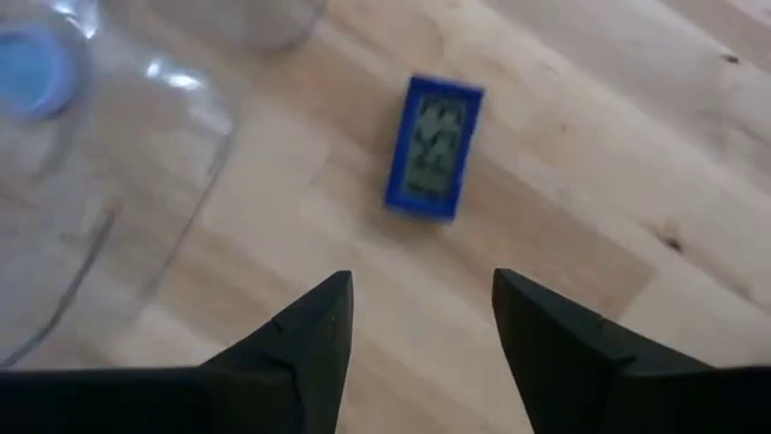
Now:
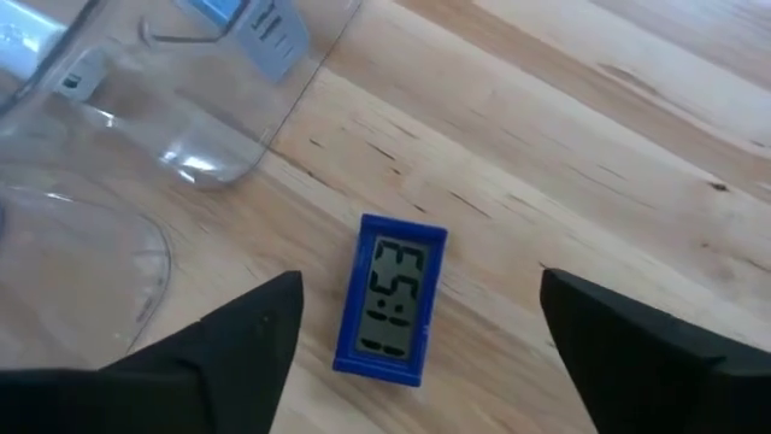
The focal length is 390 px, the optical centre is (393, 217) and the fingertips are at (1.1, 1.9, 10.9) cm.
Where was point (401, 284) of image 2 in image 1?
[441, 137]
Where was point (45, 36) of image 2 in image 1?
out of view
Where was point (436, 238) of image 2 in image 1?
[473, 98]
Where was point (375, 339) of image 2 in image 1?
[418, 183]
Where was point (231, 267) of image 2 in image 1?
[289, 125]
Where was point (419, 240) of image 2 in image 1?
[458, 100]
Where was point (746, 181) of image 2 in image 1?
[756, 53]
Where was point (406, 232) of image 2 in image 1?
[447, 92]
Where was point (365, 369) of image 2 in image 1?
[410, 206]
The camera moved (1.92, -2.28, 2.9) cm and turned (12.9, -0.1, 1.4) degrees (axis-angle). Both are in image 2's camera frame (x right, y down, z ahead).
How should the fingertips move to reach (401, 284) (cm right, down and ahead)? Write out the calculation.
Match in image 1: (441, 137)
Lens distortion: small
With the camera's turn undone = (441, 137) rotated by (-12.9, 0.1, -1.4) degrees = (440, 225)
Parallax in y = 225 − 284 = -59 px
Pixels from centre = 225 − 217 = 8 px
Depth = (focal length × move down − pixels from centre × move ahead) / parallax = (390 × (-2.28) − 8 × 2.9) / (-59) = (-889.2 − 23.2) / (-59) = -912.4 / (-59) = 15.5 cm
Right of the camera = (x − centre x) × depth / focal length = (401 − 393) × 15.5 / 390 = 0.3 cm
Down from the camera = (y − centre y) × depth / focal length = (284 − 217) × 15.5 / 390 = 2.7 cm
Offset = (right, down, depth) − fingertips = (0.3, 2.7, 15.5) − (1.1, 1.9, 10.9) = (-0.8, 0.8, 4.6) cm
Would closing now pinch that exact spot? no
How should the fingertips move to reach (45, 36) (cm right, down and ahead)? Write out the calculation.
Match in image 1: out of view, so can't triangulate
Depth ≈ 15.5 cm
Right of the camera ≈ -14.0 cm
Down from the camera ≈ -7.3 cm
Offset = (right, down, depth) − fingertips = (-14.0, -7.3, 15.5) − (1.1, 1.9, 10.9) = (-15.1, -9.2, 4.6) cm
Would closing now pinch that exact spot? no
